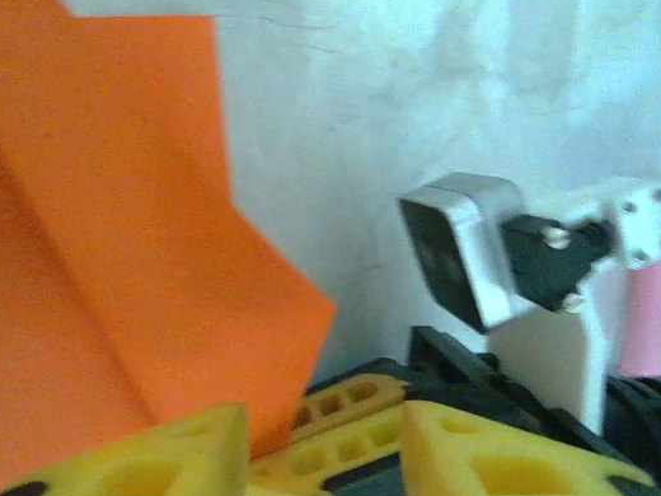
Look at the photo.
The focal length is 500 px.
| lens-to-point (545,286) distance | 13.2 cm |
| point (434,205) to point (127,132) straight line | 8.3 cm |
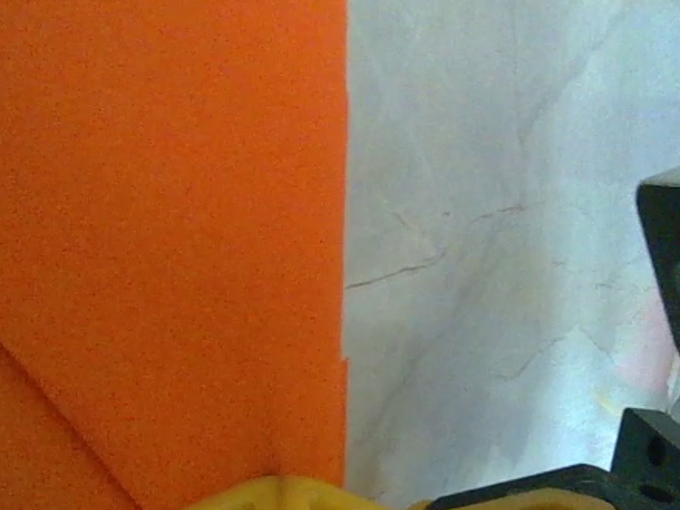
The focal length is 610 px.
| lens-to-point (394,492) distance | 13.0 cm |
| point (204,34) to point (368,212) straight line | 4.2 cm |
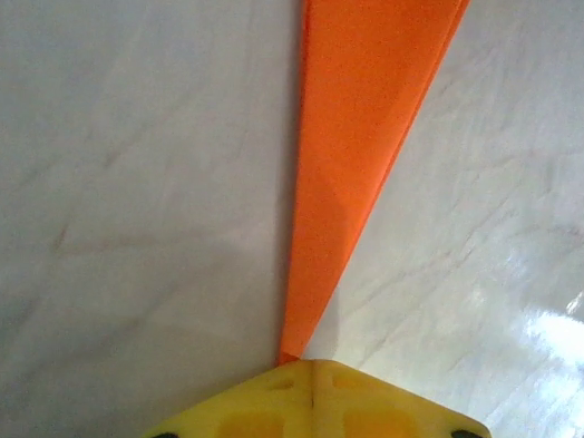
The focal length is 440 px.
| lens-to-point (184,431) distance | 6.4 cm |
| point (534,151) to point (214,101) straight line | 9.5 cm |
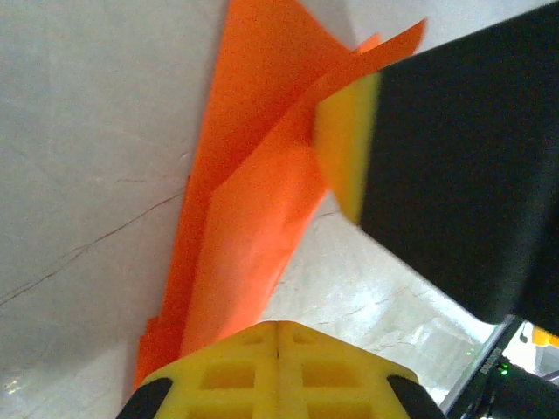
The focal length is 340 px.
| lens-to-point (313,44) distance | 11.3 cm |
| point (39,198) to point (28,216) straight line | 0.4 cm |
